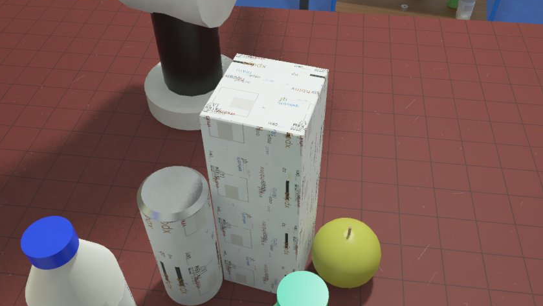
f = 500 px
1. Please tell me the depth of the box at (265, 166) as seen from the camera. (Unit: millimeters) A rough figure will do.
Around 335 mm
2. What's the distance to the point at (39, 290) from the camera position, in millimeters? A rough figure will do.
Around 313 mm
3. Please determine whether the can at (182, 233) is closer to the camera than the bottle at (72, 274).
No
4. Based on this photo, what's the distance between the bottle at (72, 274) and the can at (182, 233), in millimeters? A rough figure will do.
Around 82 mm
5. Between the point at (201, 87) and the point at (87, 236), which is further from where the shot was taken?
The point at (201, 87)
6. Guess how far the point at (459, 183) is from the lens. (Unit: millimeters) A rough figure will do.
Around 545 mm
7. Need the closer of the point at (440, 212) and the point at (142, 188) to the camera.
The point at (142, 188)
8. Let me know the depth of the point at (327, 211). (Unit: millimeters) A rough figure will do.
Around 521 mm
